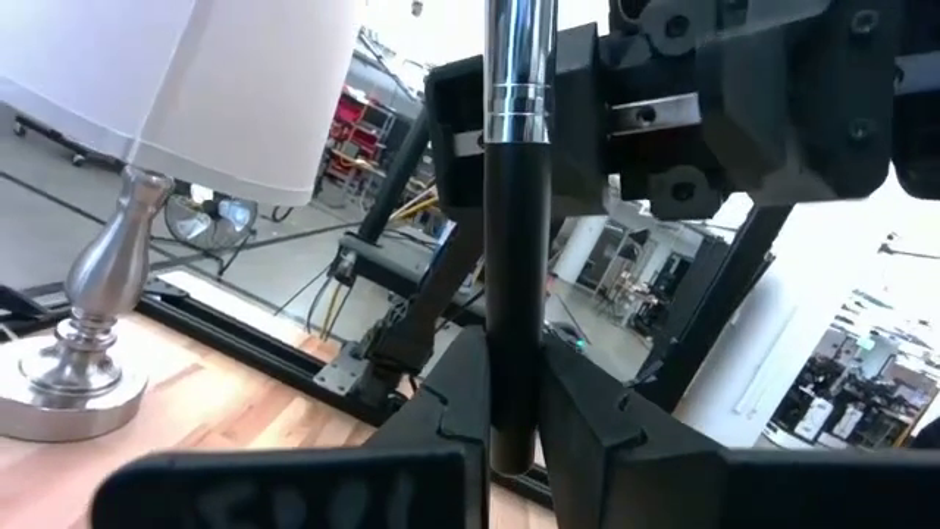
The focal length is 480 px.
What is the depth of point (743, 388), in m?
3.655
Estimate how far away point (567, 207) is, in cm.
13.8
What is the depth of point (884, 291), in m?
4.199
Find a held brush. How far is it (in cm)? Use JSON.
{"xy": [513, 265], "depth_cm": 9.2}
